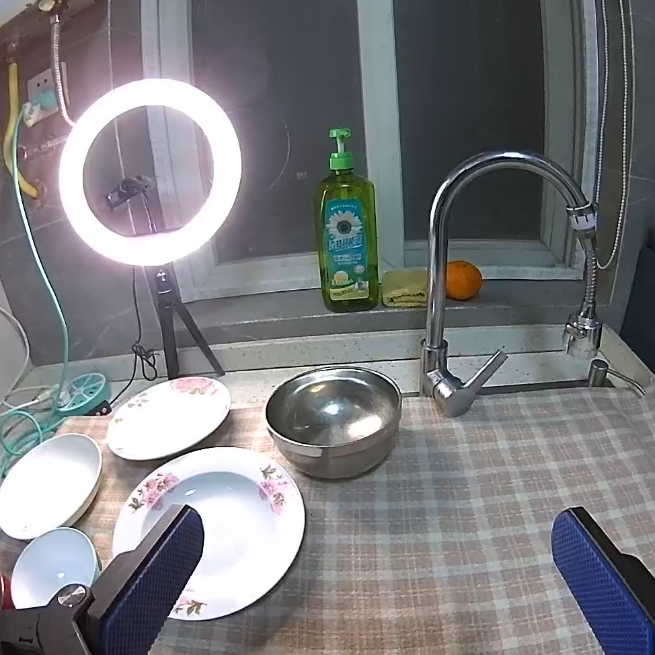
Question: Determine the physical width of the steel bowl @ <334, 419>.
Answer: 5.5 inches

Question: Let me know the depth of the green soap bottle @ <345, 222>.
Answer: 22.2 inches

Question: I'm wondering how far the green soap bottle @ <345, 222> is from the orange @ <461, 277>.
Answer: 8.1 inches

Question: Out of the orange @ <461, 277> and the steel bowl @ <334, 419>, which one is the farther away?
Answer: the orange

Question: What is the distance between the camera and the shallow white dish @ <248, 502>?
Answer: 16.2 inches

